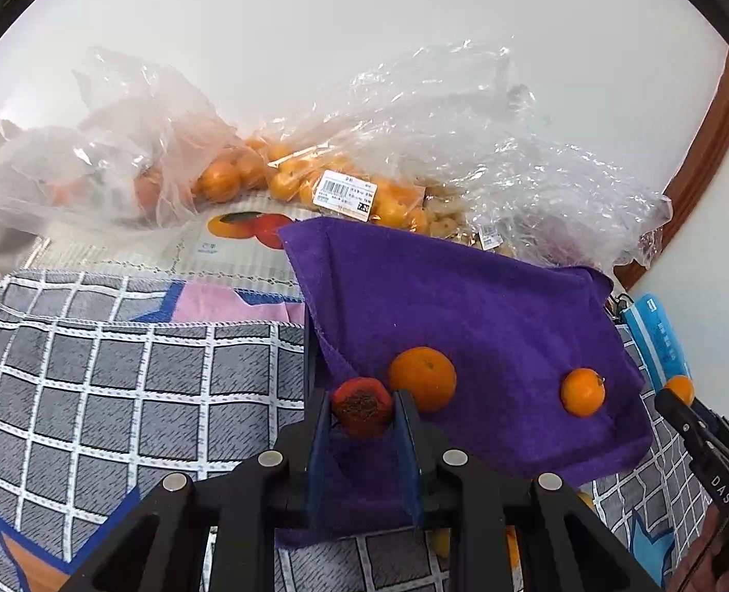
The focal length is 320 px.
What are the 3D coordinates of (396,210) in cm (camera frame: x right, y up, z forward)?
(3.0, 8.0, 28.9)

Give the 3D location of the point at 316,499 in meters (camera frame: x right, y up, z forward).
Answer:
(-0.013, -0.054, 0.071)

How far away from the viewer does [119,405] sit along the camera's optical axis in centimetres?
13.4

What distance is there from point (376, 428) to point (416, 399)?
0.218 ft

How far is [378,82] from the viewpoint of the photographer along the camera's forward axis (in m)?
0.242

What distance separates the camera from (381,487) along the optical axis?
5.85 inches

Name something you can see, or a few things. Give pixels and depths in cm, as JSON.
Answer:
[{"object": "purple towel", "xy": [469, 316], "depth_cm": 26.1}, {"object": "grey checked cloth", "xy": [109, 383], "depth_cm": 13.9}, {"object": "small red fruit", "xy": [362, 407], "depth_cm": 11.0}]

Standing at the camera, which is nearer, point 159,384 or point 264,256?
point 159,384

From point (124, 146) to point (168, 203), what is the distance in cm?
8.0

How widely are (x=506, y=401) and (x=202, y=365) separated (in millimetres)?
212

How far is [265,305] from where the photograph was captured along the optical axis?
0.211 metres

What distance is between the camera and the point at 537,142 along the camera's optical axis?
274 millimetres

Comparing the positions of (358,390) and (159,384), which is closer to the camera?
(358,390)

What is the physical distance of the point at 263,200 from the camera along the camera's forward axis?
29.6cm

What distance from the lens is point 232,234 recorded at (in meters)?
0.248

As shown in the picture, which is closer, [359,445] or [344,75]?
[359,445]

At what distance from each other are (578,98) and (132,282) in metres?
0.546

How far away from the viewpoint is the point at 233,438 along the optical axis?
143mm
